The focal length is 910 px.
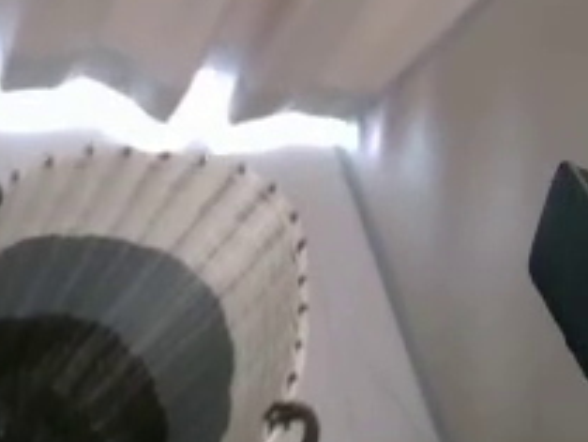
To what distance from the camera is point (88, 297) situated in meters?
0.863

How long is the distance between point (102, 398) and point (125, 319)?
0.291ft

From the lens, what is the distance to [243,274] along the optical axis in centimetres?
83.3

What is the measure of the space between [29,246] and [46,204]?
5.3 centimetres

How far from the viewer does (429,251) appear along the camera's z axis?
4.926 ft

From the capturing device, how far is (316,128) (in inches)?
61.82

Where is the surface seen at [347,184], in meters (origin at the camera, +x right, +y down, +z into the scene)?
(0.082, -0.061, 1.551)

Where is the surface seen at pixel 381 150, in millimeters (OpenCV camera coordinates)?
(141, -120, 1596)

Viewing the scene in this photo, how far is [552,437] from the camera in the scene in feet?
4.280

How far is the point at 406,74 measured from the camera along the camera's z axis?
1543 millimetres

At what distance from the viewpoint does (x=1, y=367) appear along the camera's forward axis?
0.891 m

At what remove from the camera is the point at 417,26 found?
1.407 m

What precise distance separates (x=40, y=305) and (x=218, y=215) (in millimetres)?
194

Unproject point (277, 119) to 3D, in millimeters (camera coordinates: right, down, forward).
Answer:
(-33, -170, 1541)

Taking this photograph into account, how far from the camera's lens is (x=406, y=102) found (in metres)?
1.545
